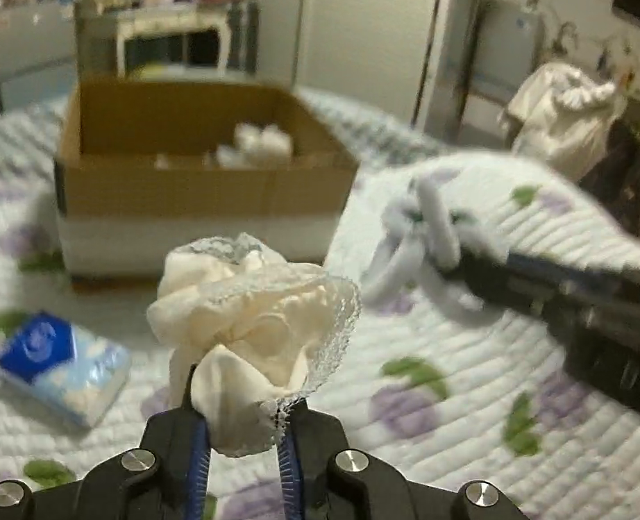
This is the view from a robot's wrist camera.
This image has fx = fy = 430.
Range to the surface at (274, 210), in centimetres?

29.8cm

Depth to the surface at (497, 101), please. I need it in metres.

2.930m

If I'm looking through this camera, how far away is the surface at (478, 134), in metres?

2.964m

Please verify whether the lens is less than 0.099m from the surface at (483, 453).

No

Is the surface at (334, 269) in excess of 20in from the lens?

No

